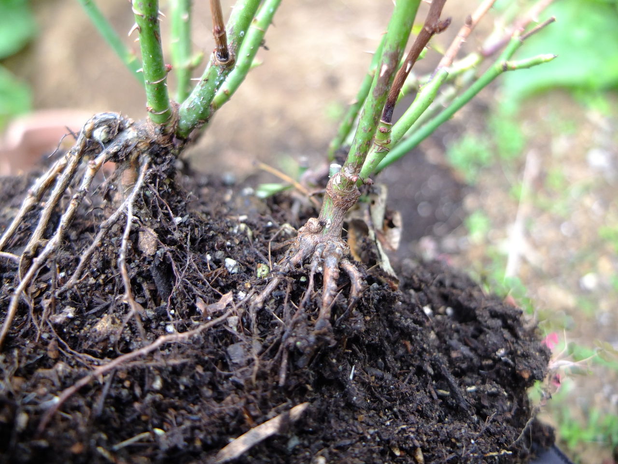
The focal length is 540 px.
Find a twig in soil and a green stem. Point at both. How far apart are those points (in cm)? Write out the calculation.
Twig in soil: pixel (126, 359), depth ≈ 19.5 cm
Green stem: pixel (463, 99), depth ≈ 25.4 cm
Gap across the image ≈ 17.5 cm
Depth gap = 25.4 - 19.5 = 5.9 cm
Total distance = √(gap across the image² + depth gap²) = √(17.5² + 5.9²) = 18.5 cm
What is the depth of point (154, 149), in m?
0.240
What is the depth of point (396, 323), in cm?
24.3
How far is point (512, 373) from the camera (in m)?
0.255
